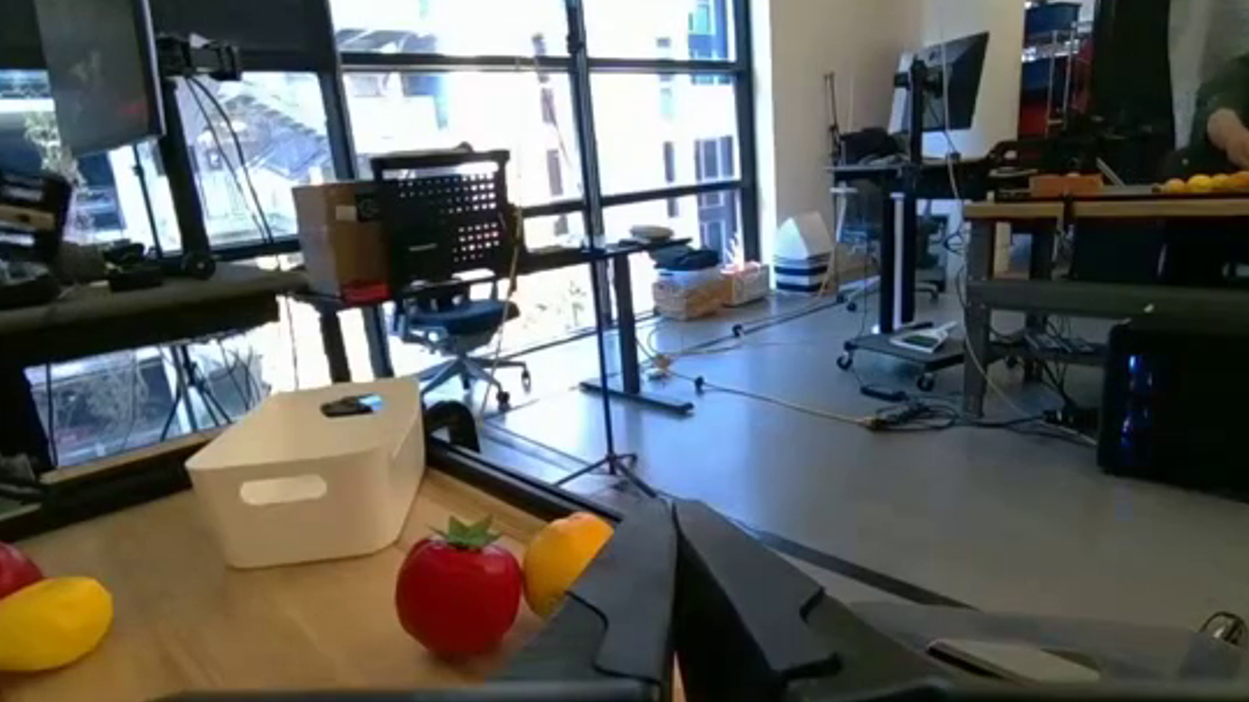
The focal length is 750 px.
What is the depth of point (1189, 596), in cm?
184.5
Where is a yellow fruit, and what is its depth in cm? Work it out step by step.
Pixel: (42, 629)
Opposite edges: (33, 585), (54, 668)
Size in pixels = sqrt((54 - 33)^2 + (668 - 585)^2) = 86 px
Actual size: about 4.9 cm
Depth = focal length * actual size / size in pixels = 750 * 4.9 / 86 = 42.7 cm
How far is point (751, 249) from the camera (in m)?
5.309
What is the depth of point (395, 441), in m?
0.566
